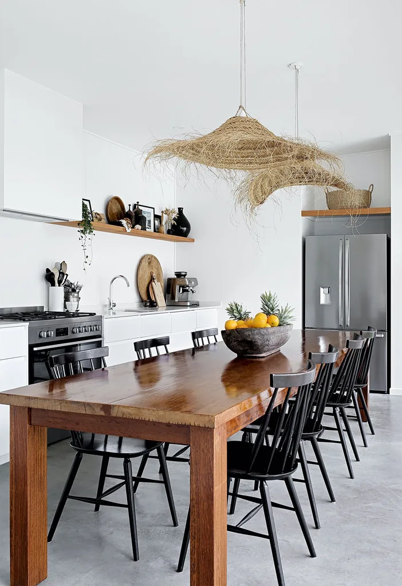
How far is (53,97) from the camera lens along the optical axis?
411cm

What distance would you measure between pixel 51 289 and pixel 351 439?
2.81 metres

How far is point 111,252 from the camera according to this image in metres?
5.67

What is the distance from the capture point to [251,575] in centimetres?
210

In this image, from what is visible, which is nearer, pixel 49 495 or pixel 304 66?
pixel 49 495

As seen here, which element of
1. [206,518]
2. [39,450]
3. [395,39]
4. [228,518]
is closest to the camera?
[206,518]

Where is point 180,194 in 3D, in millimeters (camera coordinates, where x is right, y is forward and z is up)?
(-270, 6844, 1314)

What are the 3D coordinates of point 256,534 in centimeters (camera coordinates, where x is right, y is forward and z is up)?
(22, 204, -96)

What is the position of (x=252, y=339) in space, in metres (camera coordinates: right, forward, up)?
(0.30, 2.94, -0.27)

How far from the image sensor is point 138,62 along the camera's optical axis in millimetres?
3629

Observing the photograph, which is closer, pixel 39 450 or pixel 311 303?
pixel 39 450

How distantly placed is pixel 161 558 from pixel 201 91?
11.1ft

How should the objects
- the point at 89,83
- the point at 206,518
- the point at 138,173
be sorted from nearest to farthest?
the point at 206,518 < the point at 89,83 < the point at 138,173

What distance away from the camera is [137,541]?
93.2 inches

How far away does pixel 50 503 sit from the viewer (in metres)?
2.79

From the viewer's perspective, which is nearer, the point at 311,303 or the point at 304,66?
the point at 304,66

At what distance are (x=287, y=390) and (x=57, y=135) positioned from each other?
306 centimetres

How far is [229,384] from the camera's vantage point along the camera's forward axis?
2.22 meters

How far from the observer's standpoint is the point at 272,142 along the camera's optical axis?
9.36ft

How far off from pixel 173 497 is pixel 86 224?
269 centimetres

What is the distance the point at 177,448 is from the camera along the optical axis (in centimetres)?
382

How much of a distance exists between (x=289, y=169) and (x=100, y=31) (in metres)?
1.45

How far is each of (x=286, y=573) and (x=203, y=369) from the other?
3.26 feet
